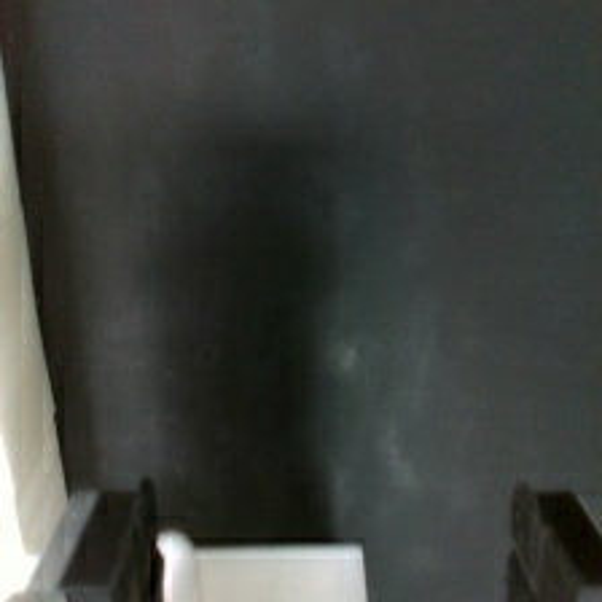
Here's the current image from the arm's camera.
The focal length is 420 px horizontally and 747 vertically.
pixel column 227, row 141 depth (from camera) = 15.5cm
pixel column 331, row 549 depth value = 20.5cm
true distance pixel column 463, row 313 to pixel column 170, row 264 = 11.8cm
